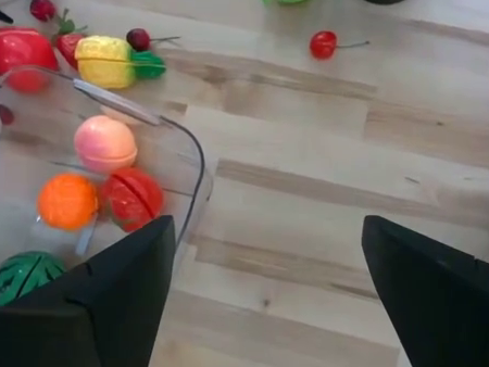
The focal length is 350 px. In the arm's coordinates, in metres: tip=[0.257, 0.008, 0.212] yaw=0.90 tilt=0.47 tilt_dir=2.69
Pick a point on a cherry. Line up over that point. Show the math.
Cherry: pixel (326, 45)
Spot straight below the gripper: (281, 213)
Error right in the image ≈ 0.044 m
Error up in the image ≈ 0.157 m
Image right, in the arm's axes = (cos(yaw), sin(yaw)) = (cos(0.90), sin(0.90)) = (0.622, 0.783)
Image up, in the arm's axes = (-sin(yaw), cos(yaw)) = (-0.783, 0.622)
Move = error right × image right + error up × image up = 0.044 × (0.622, 0.783) + 0.157 × (-0.783, 0.622) = (-0.096, 0.132) m
New position = tip + move = (0.257, 0.008) + (-0.096, 0.132) = (0.161, 0.140) m
Length of the move = √((-0.096)² + 0.132²) = 0.163 m
Already lined up (within 0.02 m)? 0.163 ≥ 0.02, so no
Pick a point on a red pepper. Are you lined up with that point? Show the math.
Red pepper: pixel (14, 55)
Spot straight below the gripper: (281, 213)
Error right in the image ≈ -0.249 m
Error up in the image ≈ 0.147 m
Image right, in the arm's axes = (cos(yaw), sin(yaw)) = (cos(0.90), sin(0.90)) = (0.622, 0.783)
Image up, in the arm's axes = (-sin(yaw), cos(yaw)) = (-0.783, 0.622)
Move = error right × image right + error up × image up = -0.249 × (0.622, 0.783) + 0.147 × (-0.783, 0.622) = (-0.270, -0.104) m
New position = tip + move = (0.257, 0.008) + (-0.270, -0.104) = (-0.013, -0.096) m
Length of the move = √((-0.270)² + (-0.104)²) = 0.289 m
Lined up (within 0.02 m)? 0.289 ≥ 0.02, so no
